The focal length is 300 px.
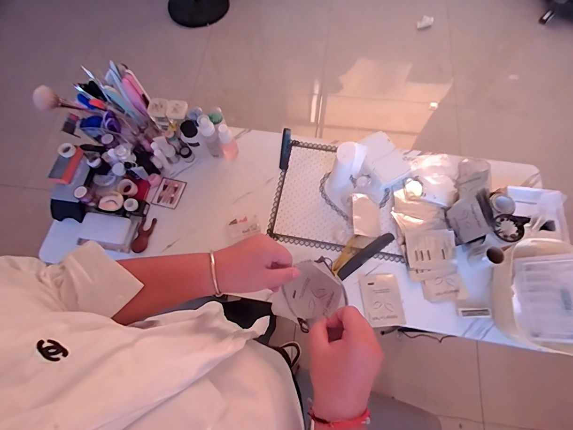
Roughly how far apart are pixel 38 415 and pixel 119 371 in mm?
53

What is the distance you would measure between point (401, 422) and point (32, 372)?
41.18 inches

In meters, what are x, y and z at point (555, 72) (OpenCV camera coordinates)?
(1.831, -0.971, 2.042)

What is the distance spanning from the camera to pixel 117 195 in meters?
0.717

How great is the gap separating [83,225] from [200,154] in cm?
33.4

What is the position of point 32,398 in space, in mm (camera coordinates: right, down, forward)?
(-154, 111, 182)

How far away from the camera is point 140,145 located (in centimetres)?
77.8

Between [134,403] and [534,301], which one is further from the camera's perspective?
[534,301]

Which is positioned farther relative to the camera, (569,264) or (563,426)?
(563,426)

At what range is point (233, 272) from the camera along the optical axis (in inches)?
15.62

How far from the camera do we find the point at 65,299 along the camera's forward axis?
1.168 ft

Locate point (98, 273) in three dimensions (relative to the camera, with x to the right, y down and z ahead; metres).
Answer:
(-0.220, 0.069, 0.350)

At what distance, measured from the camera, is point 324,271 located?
44.9cm

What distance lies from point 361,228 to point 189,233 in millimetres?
415

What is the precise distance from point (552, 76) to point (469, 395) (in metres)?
2.172

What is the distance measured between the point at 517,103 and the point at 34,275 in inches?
111.22

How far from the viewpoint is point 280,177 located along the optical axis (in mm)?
780

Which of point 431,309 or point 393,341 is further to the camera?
point 393,341

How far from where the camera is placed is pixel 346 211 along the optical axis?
735 mm

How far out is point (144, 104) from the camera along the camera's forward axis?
0.741m

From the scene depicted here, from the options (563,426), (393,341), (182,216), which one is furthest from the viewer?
(563,426)

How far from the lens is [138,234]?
73.1 cm

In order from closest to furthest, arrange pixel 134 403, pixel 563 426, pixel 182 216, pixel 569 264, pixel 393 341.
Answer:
pixel 134 403 → pixel 569 264 → pixel 182 216 → pixel 393 341 → pixel 563 426
